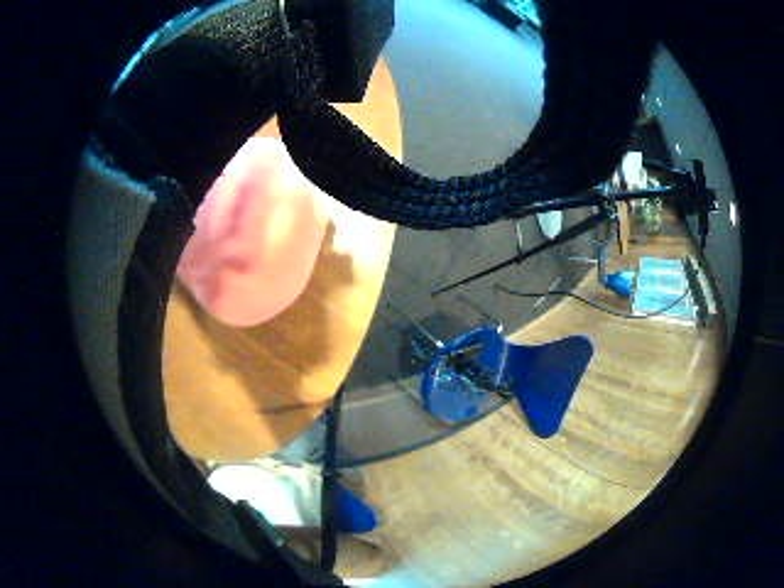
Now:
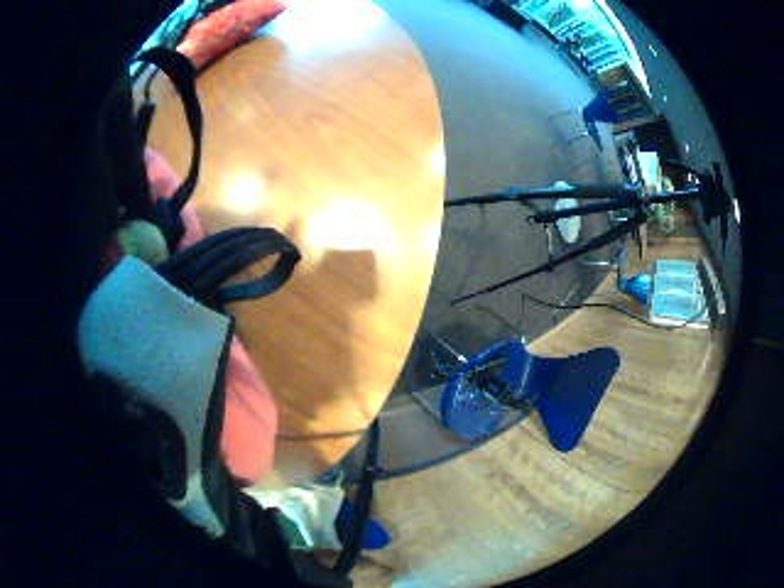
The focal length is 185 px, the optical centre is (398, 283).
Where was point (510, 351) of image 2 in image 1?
[486, 338]
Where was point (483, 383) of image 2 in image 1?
[460, 368]
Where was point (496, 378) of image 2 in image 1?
[472, 363]
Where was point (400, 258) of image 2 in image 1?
[360, 248]
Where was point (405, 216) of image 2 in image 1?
[363, 218]
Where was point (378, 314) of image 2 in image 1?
[344, 289]
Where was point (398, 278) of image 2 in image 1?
[358, 263]
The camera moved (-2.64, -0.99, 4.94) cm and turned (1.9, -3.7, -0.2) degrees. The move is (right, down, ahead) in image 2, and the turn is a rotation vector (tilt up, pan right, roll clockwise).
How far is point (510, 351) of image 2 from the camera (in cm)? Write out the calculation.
In image 1: (486, 338)
Lens distortion: too large to triangulate
Depth: about 60.7 cm
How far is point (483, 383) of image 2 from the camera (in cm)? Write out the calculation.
In image 1: (460, 368)
Lens distortion: too large to triangulate
Depth: about 53.5 cm
